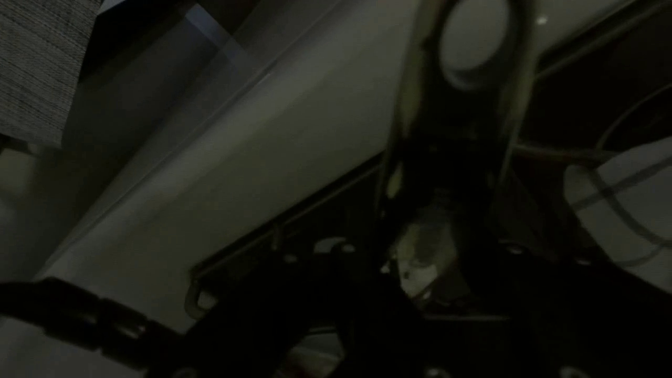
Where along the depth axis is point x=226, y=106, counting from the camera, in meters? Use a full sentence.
In this image, the depth of point x=226, y=106 is roughly 0.21 m.
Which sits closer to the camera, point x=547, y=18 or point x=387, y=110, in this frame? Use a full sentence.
The nearer to the camera, of point x=547, y=18 and point x=387, y=110, is point x=547, y=18.
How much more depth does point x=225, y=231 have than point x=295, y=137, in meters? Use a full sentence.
Seen from the camera, point x=225, y=231 lies further off than point x=295, y=137 by about 0.06 m.
